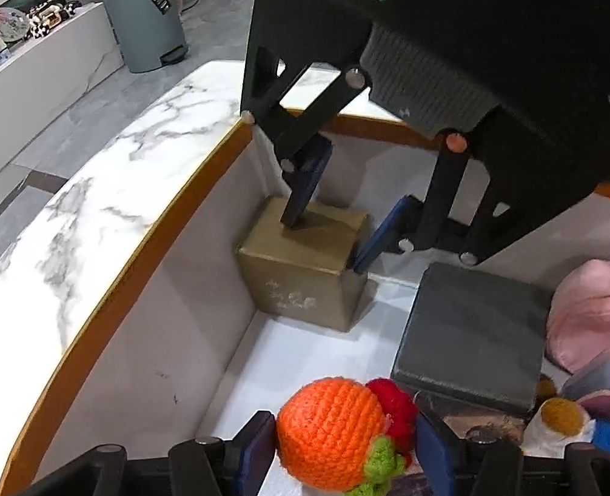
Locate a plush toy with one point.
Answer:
(608, 430)

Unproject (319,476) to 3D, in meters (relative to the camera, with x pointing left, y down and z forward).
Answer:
(-0.004, 0.074, 0.136)

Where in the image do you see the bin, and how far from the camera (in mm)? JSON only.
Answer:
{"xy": [129, 284], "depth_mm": 179}

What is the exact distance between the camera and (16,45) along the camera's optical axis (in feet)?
4.430

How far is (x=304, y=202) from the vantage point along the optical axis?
24.2 centimetres

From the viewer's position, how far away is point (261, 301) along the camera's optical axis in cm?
27.8

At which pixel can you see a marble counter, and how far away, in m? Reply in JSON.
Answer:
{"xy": [62, 236], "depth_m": 0.377}

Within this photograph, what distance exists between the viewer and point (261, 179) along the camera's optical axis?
0.261 metres

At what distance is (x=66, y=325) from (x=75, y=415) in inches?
7.00

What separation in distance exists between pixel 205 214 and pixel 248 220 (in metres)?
0.043

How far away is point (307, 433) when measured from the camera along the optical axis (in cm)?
14.0

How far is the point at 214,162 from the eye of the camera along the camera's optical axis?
0.218m

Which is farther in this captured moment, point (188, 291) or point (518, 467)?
point (188, 291)

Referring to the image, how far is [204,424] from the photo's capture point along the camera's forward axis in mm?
241

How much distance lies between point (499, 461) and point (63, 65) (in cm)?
183.0

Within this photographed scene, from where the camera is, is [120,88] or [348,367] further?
[120,88]

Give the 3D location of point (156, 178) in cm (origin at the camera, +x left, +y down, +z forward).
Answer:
(13.7, -6.7, 40.7)

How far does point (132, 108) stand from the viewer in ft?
4.661

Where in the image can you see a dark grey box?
(475,339)

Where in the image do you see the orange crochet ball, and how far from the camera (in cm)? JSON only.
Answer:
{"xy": [332, 433], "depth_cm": 13.8}

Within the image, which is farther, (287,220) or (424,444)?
(287,220)

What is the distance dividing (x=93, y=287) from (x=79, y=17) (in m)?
1.598
